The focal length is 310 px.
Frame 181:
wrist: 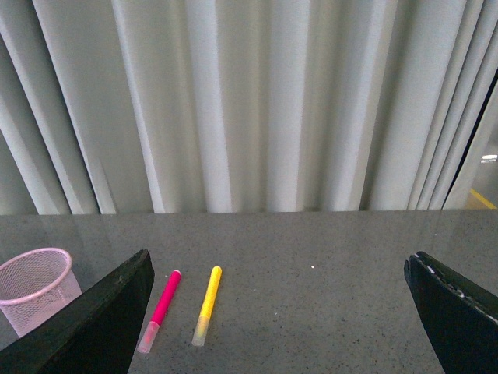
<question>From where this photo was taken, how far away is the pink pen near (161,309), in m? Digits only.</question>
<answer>0.423</answer>
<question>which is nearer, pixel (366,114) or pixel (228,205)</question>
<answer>pixel (366,114)</answer>
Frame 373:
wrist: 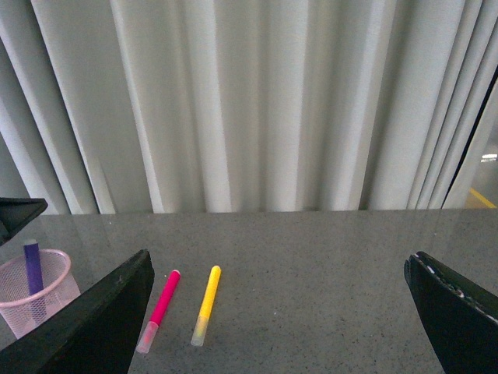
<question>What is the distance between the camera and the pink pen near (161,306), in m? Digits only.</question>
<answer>0.426</answer>
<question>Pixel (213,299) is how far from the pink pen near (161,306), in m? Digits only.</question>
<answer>0.073</answer>
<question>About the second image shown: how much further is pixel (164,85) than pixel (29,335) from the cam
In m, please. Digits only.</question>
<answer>0.503</answer>
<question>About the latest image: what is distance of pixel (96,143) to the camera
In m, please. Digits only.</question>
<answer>0.589</answer>
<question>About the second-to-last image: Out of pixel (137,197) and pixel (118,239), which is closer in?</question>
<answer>pixel (118,239)</answer>
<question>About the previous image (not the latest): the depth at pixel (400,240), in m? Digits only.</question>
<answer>0.564</answer>
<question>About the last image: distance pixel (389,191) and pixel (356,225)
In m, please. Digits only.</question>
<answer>0.109</answer>
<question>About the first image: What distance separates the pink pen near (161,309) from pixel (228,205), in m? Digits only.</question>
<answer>0.288</answer>
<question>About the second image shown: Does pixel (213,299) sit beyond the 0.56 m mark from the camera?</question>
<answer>No.</answer>
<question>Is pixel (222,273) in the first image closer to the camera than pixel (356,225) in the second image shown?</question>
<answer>Yes.</answer>
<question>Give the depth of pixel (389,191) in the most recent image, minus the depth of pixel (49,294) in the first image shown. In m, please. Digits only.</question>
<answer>0.297</answer>
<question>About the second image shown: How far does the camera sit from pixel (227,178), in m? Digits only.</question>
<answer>0.626</answer>
